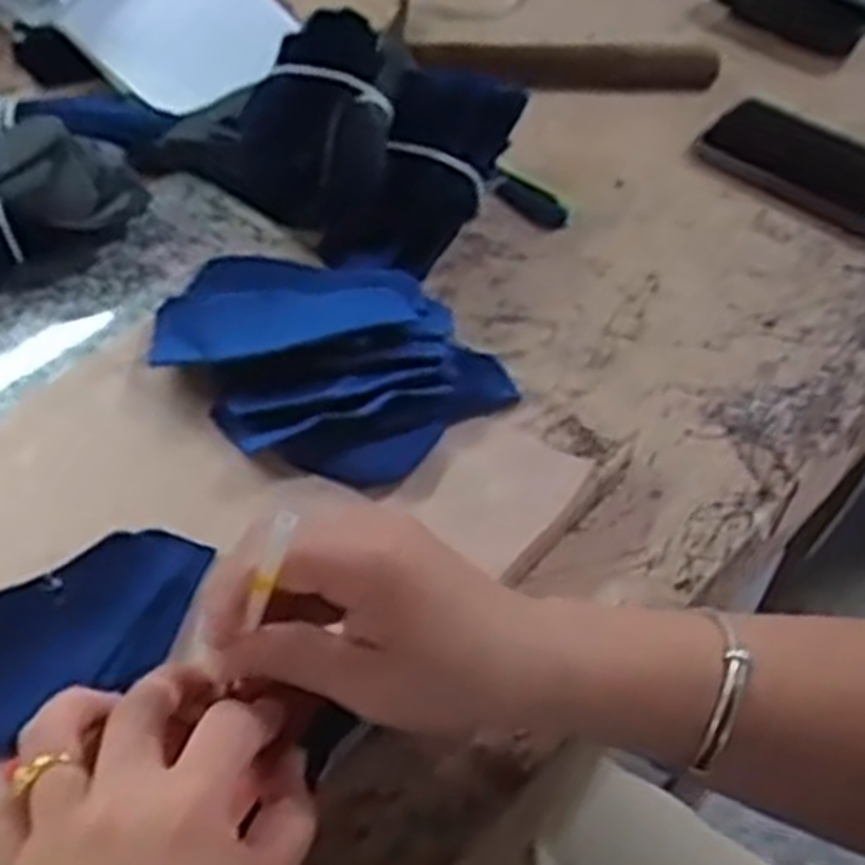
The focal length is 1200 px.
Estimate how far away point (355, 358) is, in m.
0.536
